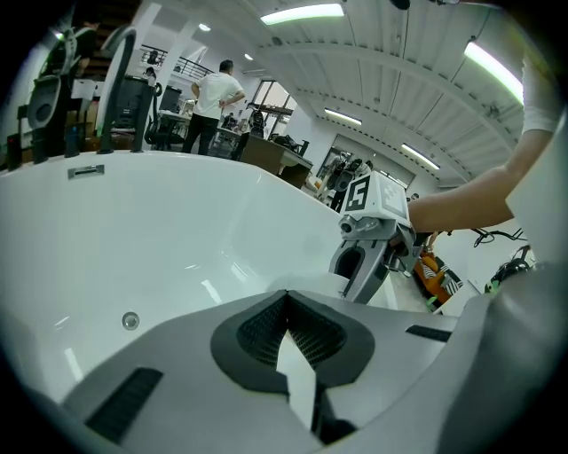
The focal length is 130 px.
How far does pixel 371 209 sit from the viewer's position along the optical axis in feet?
0.490

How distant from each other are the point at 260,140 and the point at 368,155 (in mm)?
4921

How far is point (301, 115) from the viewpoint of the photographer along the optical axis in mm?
4715

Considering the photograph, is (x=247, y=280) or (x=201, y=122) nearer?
(x=247, y=280)

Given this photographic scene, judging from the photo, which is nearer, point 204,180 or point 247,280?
point 204,180

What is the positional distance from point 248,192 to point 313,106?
5.096m

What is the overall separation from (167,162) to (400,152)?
19.252 ft

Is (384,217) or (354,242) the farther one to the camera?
(354,242)

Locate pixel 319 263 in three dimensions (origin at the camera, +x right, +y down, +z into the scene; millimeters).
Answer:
(149, 168, 562)

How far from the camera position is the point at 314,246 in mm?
569

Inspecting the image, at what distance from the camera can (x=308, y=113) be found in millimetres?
4201

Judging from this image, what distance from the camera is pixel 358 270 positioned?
161mm

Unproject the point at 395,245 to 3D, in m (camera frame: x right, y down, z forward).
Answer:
(0.150, 0.027, 0.151)

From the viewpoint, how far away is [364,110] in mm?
2494

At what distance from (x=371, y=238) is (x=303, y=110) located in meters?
5.681

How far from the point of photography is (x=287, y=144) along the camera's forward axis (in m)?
2.949

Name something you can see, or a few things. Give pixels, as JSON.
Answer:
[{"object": "overflow plate", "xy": [86, 171]}, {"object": "person", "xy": [216, 97]}]

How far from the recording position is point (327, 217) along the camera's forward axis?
0.547 metres
